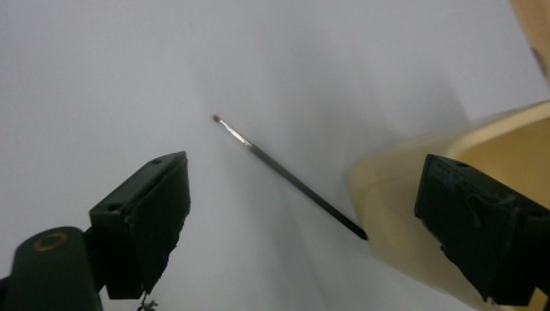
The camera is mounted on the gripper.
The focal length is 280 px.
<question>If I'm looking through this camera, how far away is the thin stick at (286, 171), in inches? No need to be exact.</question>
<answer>9 in</answer>
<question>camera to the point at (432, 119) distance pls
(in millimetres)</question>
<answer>241 mm</answer>
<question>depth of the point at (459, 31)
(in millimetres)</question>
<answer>256 mm</answer>
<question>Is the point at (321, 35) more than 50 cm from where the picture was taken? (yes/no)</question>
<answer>no</answer>
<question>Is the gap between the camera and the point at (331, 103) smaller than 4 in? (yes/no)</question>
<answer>no</answer>
